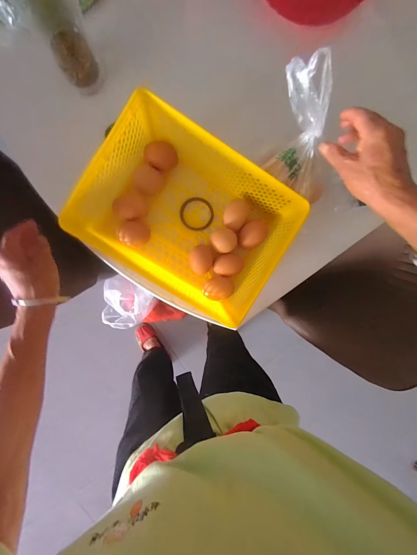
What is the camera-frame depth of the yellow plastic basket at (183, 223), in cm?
39.2
